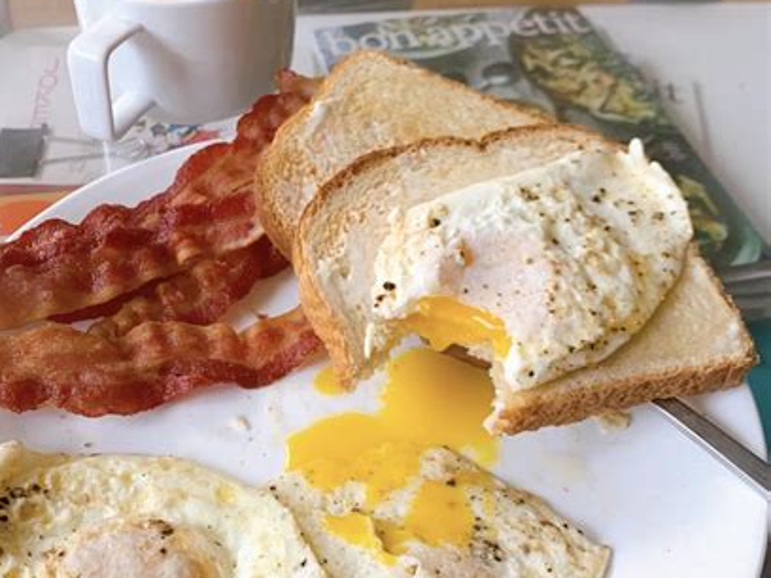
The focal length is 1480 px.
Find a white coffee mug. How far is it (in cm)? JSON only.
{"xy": [178, 29], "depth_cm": 47.2}
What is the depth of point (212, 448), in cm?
40.9
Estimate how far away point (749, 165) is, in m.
0.553
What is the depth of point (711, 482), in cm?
40.1
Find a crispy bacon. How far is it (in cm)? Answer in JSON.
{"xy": [104, 238], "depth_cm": 44.7}
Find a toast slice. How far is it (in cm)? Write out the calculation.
Pixel: (456, 163)
Edges: (308, 204), (743, 374)
Span in the image = √((743 − 308)² + (374 − 204)²) = 467 px
Actual span ≈ 13.3 cm
Distance = focal length × actual span / span in the image = 1480 × 13.3 / 467 = 42.1 cm
